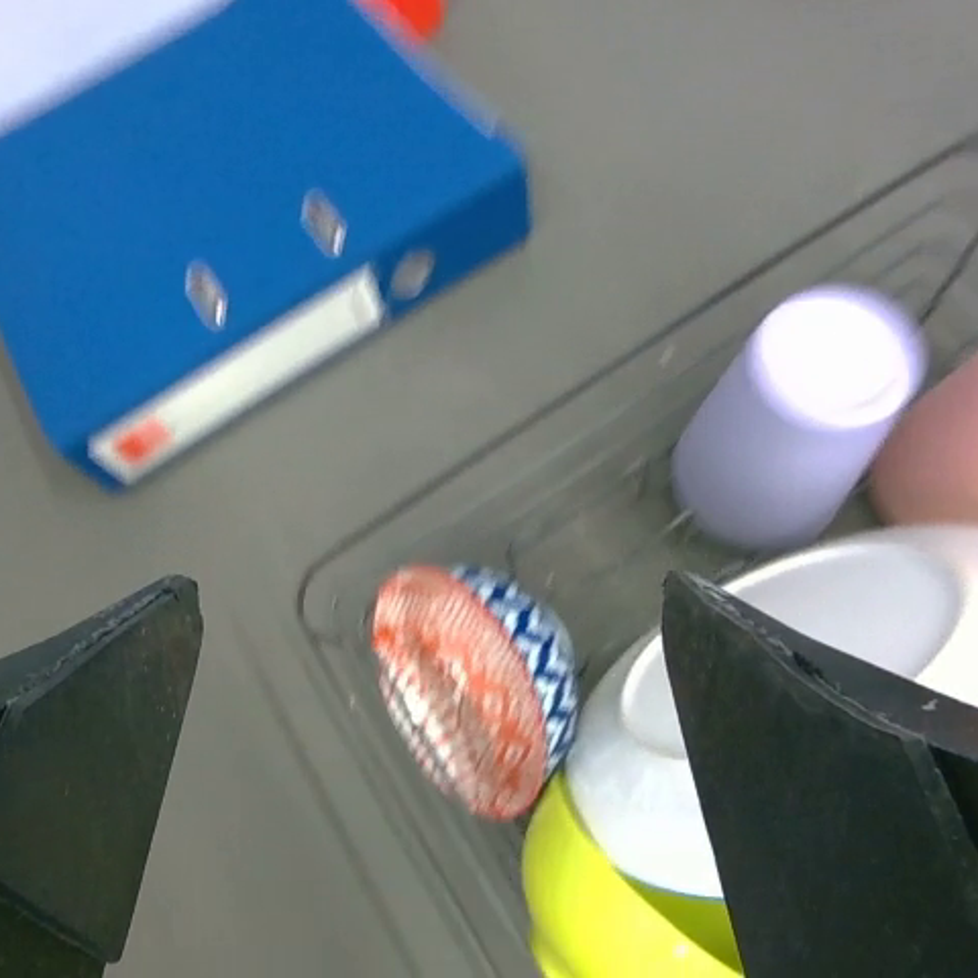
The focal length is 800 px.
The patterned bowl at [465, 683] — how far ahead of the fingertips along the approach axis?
About 7.4cm.
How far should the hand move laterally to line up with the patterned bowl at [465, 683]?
Right: 1.7cm.
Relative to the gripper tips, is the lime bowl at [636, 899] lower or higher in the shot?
Lower.
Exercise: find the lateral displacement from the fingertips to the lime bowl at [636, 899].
Right: 7.2cm.
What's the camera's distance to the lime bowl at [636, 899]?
About 26.7cm.
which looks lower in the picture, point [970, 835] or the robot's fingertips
Point [970, 835].
